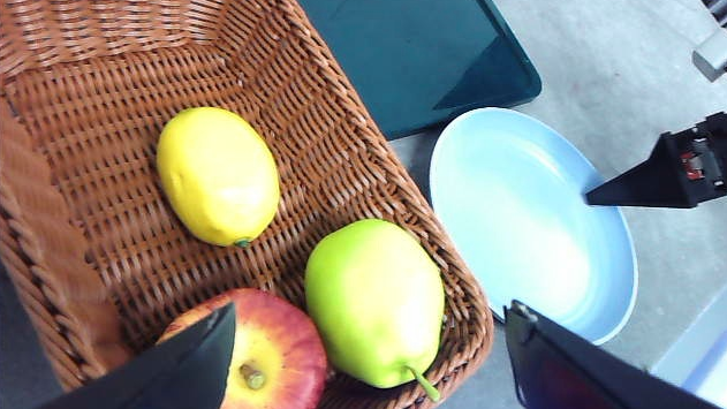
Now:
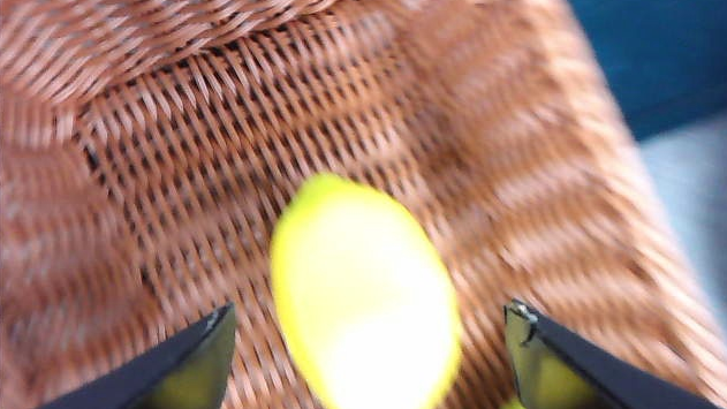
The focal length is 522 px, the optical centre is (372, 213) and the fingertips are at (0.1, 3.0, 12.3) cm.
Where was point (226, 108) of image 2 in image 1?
[116, 91]
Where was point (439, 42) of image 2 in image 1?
[254, 66]
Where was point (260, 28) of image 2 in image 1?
[137, 49]
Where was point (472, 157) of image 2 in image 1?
[283, 129]
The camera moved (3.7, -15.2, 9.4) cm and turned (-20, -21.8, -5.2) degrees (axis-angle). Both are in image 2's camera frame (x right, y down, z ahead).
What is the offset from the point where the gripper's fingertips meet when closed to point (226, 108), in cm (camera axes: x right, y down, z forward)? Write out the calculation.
In image 1: (116, 91)
Lens distortion: small
Corrected for the turn = (116, 91) rotated by (20, 21.8, 5.2) degrees = (334, -119)
Shift in y = -119 - 108 = -227 px
Pixels from centre = -119 - 213 = -332 px
Depth = (focal length × move down - pixels from centre × move ahead) / shift = (522 × (-15.2) - (-332) × 9.4) / (-227) = (-7934.4 - (-3120.8)) / (-227) = -4813.6 / (-227) = 21.2 cm
Right of the camera = (x - centre x) × depth / focal length = (226 - 372) × 21.2 / 522 = -5.9 cm
Down from the camera = (y - centre y) × depth / focal length = (108 - 213) × 21.2 / 522 = -4.3 cm
From the fingertips = (right, down, depth) - fingertips = (-5.9, -4.3, 21.2) - (0.1, 3.0, 12.3) = (-6.0, -7.3, 8.9) cm
Would closing now pinch that exact spot? no
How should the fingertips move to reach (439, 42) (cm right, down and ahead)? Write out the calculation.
In image 1: (254, 66)
Lens distortion: small
Corrected for the turn = (254, 66) rotated by (20, 21.8, 5.2) degrees = (480, -164)
Shift in y = -164 - 42 = -206 px
Pixels from centre = -164 - 213 = -377 px
Depth = (focal length × move down - pixels from centre × move ahead) / shift = (522 × (-15.2) - (-377) × 9.4) / (-206) = (-7934.4 - (-3543.8)) / (-206) = -4390.6 / (-206) = 21.3 cm
Right of the camera = (x - centre x) × depth / focal length = (439 - 372) × 21.3 / 522 = 2.7 cm
Down from the camera = (y - centre y) × depth / focal length = (42 - 213) × 21.3 / 522 = -7.0 cm
From the fingertips = (right, down, depth) - fingertips = (2.7, -7.0, 21.3) - (0.1, 3.0, 12.3) = (2.6, -10.0, 9.0) cm
Would closing now pinch that exact spot? no
